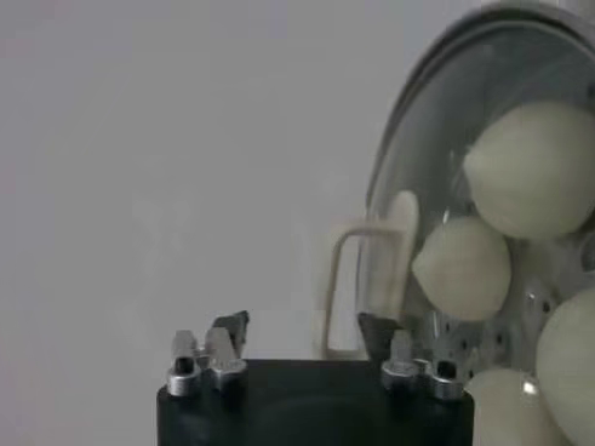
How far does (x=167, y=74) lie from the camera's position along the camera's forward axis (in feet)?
1.571

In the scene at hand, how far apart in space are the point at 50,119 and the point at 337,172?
363 mm

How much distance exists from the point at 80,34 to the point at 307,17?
0.271m

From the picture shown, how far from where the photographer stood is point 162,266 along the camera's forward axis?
526mm

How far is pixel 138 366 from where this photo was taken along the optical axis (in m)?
0.551

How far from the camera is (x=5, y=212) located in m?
0.495

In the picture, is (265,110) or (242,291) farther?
(242,291)

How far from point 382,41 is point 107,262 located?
452mm

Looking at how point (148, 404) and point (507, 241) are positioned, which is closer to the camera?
point (507, 241)

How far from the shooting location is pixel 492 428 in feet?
0.721

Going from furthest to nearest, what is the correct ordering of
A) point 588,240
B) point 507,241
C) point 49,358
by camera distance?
point 49,358, point 507,241, point 588,240

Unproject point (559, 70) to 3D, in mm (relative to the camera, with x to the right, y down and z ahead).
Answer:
(146, -85, 224)

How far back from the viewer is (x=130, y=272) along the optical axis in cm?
52.3

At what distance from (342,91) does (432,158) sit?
23.7 centimetres

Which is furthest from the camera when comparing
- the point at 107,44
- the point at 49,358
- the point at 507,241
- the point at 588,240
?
the point at 49,358

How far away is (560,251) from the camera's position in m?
0.230

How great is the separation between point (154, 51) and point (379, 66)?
0.277m

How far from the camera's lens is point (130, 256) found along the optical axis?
51.8 cm

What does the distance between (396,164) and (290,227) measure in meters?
0.241

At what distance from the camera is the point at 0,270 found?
506mm

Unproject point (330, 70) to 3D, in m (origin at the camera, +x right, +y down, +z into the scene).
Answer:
(0.041, -0.190, 0.501)

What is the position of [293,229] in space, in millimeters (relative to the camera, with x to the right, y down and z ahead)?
(-5, 9, 535)

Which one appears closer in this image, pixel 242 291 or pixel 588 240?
pixel 588 240
